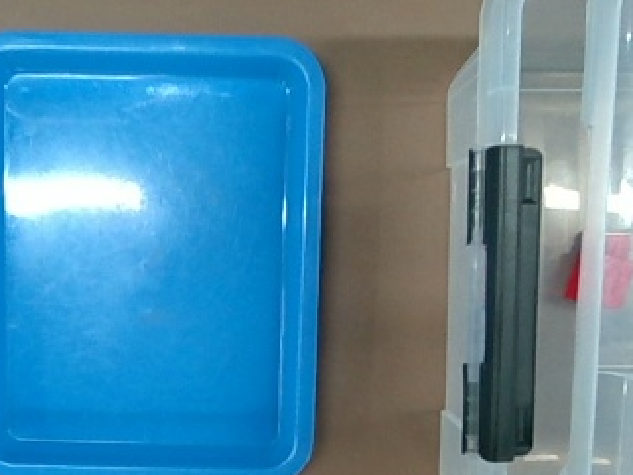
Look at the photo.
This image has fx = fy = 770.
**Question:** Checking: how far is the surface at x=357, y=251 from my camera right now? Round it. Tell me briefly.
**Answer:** About 61 centimeters.

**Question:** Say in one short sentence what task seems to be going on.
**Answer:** It looks like a red object is being moved between the clear bin and the blue tray, though no motion is visible.

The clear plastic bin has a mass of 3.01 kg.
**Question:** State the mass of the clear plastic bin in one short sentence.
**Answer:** The clear plastic bin has a mass of 3.01 kg.

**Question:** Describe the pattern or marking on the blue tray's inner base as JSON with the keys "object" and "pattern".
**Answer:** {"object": "blue tray", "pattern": "plain, with a bright glare streak"}

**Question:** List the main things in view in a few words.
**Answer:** Blue tray, clear plastic bin with black latch, red object, brown surface

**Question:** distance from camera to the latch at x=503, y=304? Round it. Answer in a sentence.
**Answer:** I'd estimate 45 centimeters.

